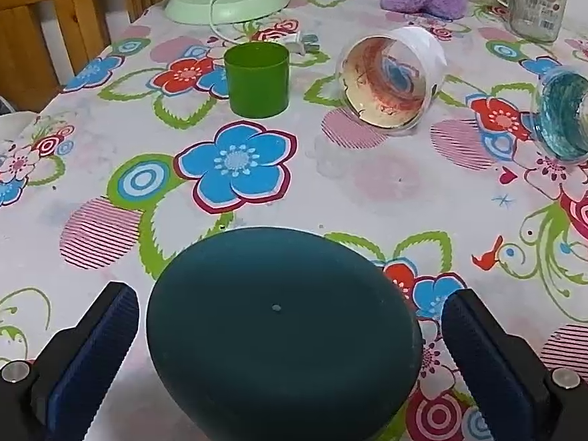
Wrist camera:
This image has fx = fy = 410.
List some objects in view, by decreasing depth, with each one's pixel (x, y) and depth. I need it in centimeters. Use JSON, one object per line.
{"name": "white paper-wrapped cup", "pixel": [388, 81], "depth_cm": 34.5}
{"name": "green cup", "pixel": [257, 73], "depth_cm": 29.8}

